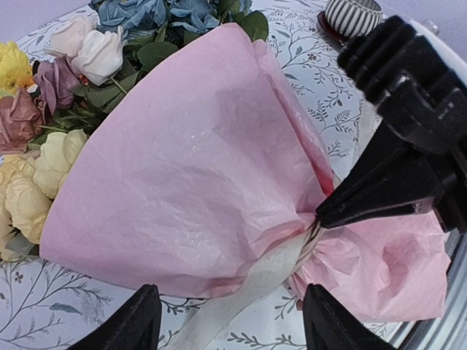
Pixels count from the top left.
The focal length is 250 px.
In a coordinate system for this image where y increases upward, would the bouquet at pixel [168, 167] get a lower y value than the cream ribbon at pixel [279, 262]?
No
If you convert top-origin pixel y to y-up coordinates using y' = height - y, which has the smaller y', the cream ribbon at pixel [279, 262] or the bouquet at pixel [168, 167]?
The cream ribbon
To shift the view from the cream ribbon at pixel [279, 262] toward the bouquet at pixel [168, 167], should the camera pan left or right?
Left
